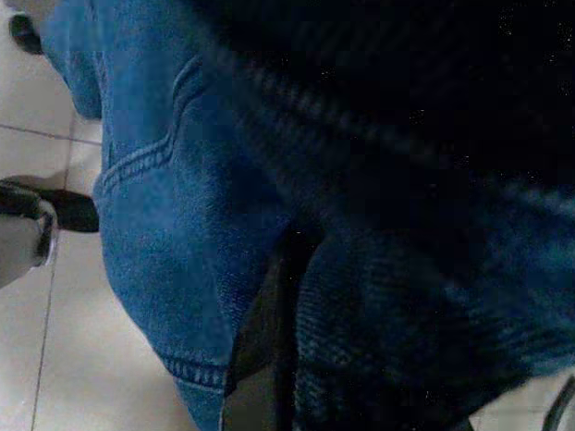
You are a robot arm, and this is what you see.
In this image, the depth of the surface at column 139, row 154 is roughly 12.7 cm.
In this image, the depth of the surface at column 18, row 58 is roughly 56.2 cm.
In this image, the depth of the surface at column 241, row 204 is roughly 9.2 cm.
